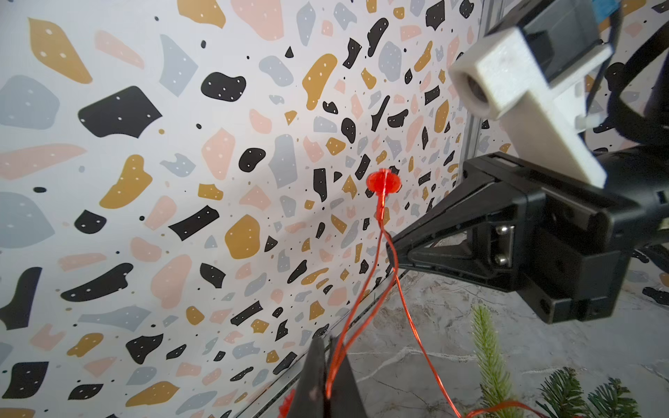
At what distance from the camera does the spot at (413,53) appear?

Around 42.5 centimeters.

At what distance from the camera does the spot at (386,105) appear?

Around 42.9 centimeters.

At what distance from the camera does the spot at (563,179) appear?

Around 13.3 centimeters.

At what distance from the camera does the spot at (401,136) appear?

Around 48.9 centimeters.

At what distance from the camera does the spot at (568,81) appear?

Around 10.9 centimeters.

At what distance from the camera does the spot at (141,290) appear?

Around 28.2 centimeters.

